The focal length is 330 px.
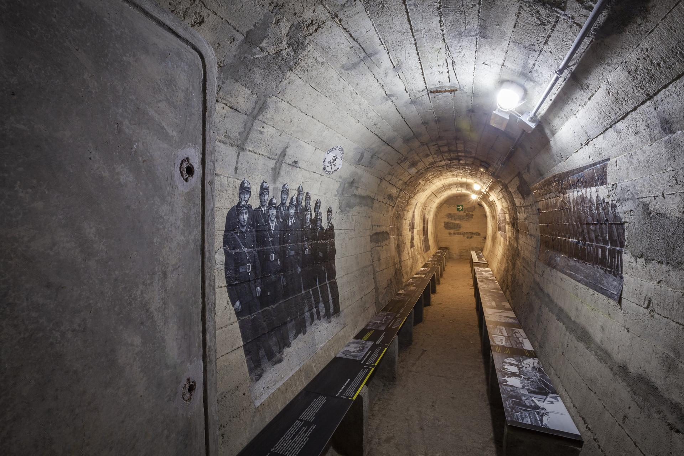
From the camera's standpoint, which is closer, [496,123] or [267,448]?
[267,448]

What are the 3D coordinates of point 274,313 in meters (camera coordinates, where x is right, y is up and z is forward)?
(-0.73, -0.92, 3.61)

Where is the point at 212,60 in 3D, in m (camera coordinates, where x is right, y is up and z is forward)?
(-0.53, 0.69, 1.37)

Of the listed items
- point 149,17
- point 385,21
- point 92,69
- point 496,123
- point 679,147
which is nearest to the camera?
point 92,69

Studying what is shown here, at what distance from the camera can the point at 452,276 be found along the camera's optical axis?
16.4 m

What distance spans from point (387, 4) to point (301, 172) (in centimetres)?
206

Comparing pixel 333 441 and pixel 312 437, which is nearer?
pixel 312 437

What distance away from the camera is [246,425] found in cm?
302

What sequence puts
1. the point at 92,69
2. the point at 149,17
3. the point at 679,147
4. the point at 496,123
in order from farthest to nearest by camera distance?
1. the point at 496,123
2. the point at 679,147
3. the point at 149,17
4. the point at 92,69

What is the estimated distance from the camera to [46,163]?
856mm

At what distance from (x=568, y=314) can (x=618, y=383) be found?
4.80ft

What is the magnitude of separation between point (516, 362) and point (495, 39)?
3.83 m

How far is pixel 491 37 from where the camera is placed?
2.77 metres

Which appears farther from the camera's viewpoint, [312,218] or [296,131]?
[312,218]

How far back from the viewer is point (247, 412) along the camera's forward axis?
120 inches

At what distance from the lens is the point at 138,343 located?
1.04m

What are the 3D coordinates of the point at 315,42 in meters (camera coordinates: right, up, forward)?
(-0.22, 1.54, 2.77)

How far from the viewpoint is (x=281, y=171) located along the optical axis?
3.73 meters

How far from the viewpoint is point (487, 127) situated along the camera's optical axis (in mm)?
5293

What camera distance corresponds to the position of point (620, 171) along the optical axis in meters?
2.90

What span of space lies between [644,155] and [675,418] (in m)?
1.80

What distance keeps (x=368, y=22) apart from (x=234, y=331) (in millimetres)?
2871

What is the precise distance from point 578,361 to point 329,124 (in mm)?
3774
